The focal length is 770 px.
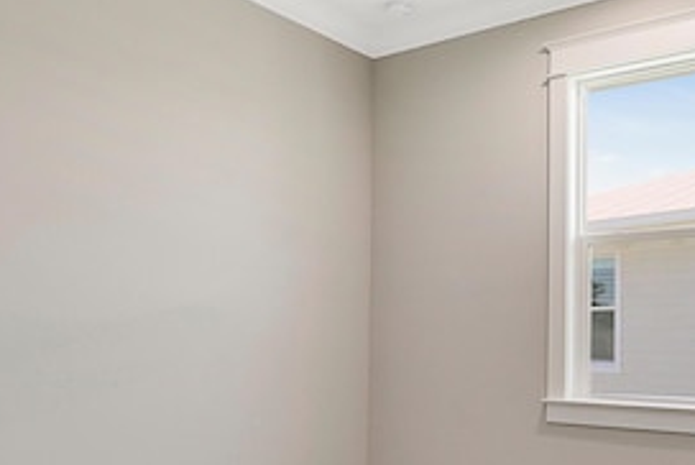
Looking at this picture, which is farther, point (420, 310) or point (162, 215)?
point (420, 310)

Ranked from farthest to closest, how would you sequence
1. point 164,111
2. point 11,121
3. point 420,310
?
point 420,310 > point 164,111 > point 11,121

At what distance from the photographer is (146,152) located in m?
3.21

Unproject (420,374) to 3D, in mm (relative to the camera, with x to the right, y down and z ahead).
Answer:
(386, 743, 3938)

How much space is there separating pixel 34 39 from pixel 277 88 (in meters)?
1.20

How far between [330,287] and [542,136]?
129 centimetres

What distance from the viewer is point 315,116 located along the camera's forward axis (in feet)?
13.2

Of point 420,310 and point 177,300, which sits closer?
point 177,300

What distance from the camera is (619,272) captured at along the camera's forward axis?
3.45m

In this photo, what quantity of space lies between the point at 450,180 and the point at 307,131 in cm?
76

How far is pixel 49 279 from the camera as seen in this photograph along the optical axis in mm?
2821

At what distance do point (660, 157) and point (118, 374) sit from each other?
8.17ft

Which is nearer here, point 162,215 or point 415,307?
point 162,215

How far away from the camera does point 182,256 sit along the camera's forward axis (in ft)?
10.8

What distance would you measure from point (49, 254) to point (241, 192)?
3.20 ft

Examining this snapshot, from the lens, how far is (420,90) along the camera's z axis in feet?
13.6

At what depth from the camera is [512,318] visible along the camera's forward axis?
365cm

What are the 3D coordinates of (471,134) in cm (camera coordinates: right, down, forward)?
(63, -48, 392)

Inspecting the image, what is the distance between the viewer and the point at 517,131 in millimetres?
3756

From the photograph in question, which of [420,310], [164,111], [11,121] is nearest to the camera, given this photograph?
[11,121]

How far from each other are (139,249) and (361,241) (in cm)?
139

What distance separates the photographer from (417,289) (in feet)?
13.2

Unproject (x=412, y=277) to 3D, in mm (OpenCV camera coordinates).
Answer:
(352, 243, 4043)
